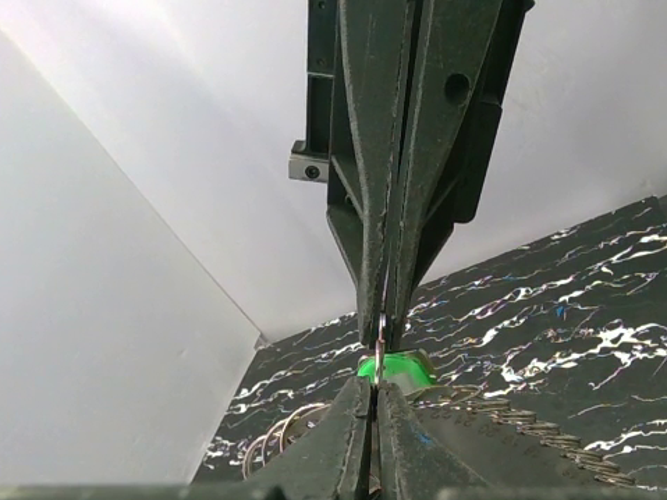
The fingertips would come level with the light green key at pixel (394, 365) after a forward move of 0.4 in.
